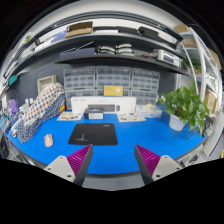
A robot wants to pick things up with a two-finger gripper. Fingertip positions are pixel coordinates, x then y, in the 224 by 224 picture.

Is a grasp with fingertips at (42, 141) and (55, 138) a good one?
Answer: Yes

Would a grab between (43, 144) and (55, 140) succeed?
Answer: Yes

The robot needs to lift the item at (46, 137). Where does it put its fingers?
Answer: [[43, 142], [54, 138]]

